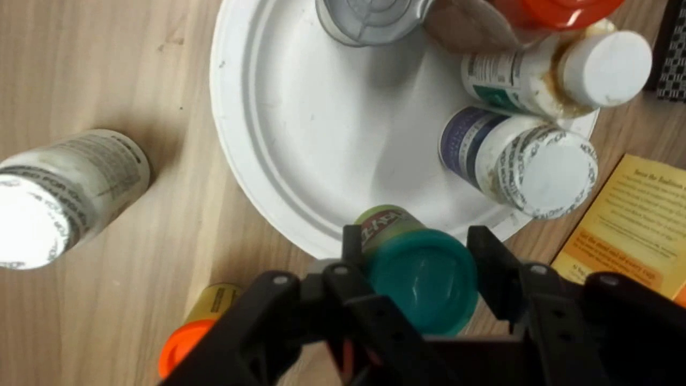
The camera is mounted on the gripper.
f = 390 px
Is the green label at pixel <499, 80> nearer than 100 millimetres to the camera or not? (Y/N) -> N
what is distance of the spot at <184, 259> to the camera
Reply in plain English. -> The distance between the lens and the spot at <184, 259> is 250 millimetres.
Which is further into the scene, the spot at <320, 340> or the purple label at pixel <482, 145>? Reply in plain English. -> Depth comparison of the spot at <320, 340> and the purple label at pixel <482, 145>: the farther is the purple label at pixel <482, 145>.
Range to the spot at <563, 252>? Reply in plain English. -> From where the picture was taken, the spot at <563, 252> is about 275 millimetres away.
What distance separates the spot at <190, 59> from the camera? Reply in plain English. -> The z-distance from the camera to the spot at <190, 59> is 213 millimetres.
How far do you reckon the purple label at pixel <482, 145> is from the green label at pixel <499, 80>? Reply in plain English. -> distance from the purple label at pixel <482, 145> to the green label at pixel <499, 80> is roughly 31 millimetres
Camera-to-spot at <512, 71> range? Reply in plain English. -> From the lens, the spot at <512, 71> is about 173 millimetres away.
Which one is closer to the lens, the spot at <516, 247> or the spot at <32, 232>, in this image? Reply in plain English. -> In the comparison between the spot at <516, 247> and the spot at <32, 232>, the closer to the camera is the spot at <32, 232>.
